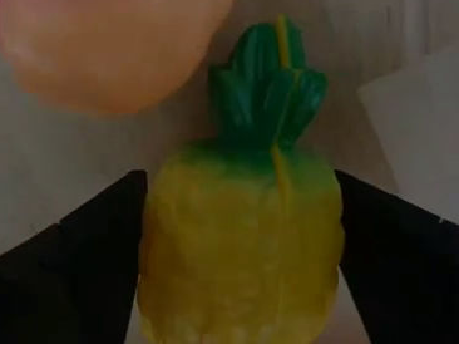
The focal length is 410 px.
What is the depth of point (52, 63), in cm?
6.4
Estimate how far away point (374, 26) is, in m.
0.10
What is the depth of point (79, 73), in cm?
6.6
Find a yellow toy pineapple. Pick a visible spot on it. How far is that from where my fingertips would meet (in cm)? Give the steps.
Where the fingertips would meet: at (238, 193), depth: about 11.0 cm
Yellow toy pineapple: at (241, 249), depth: about 7.9 cm
Forward = object depth - fingertip depth = 7.9 - 11.0 = -3.1 cm
Right of the fingertips: about -0.2 cm
Down from the fingertips: about 0.6 cm
Total distance = sqrt(forward^2 + right^2 + down^2) = sqrt((-3.1)^2 + (-0.2)^2 + 0.6^2) = 3.2 cm
